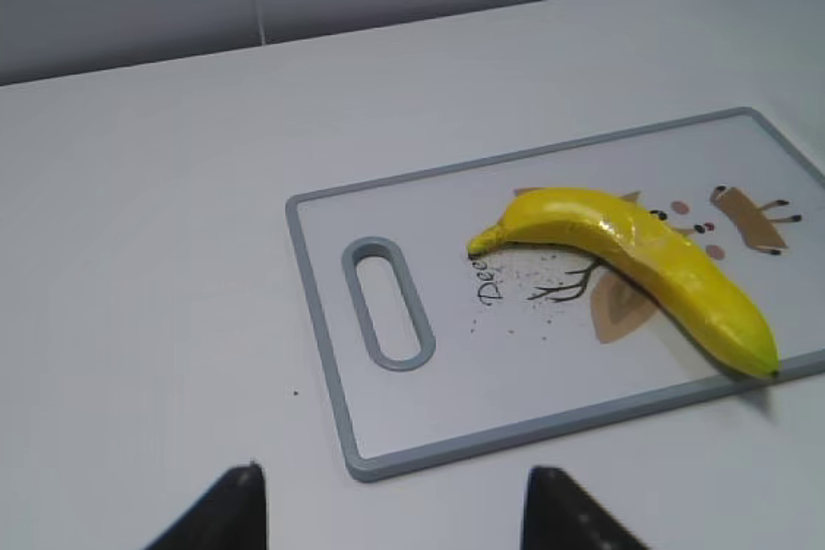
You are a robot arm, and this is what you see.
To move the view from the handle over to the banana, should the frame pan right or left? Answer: right
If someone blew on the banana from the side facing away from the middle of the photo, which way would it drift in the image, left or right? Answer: left
